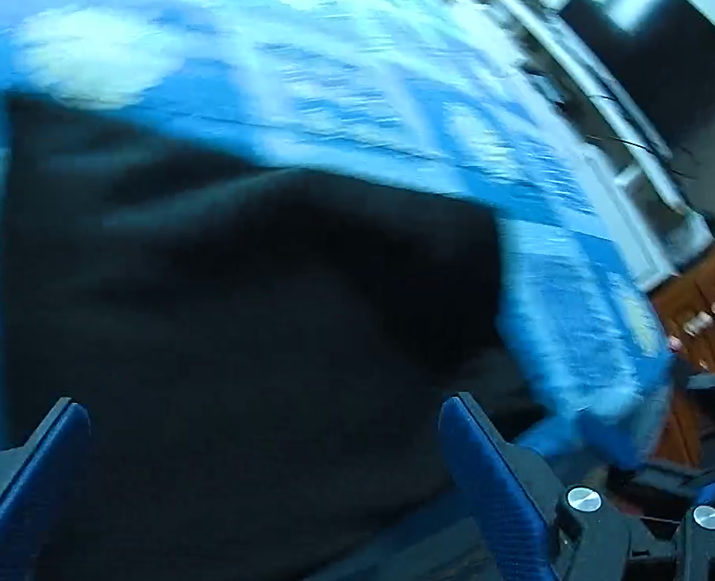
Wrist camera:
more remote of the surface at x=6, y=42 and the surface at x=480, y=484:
The surface at x=6, y=42.
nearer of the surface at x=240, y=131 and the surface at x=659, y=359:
The surface at x=240, y=131.
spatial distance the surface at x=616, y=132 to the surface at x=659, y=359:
119.2 cm.
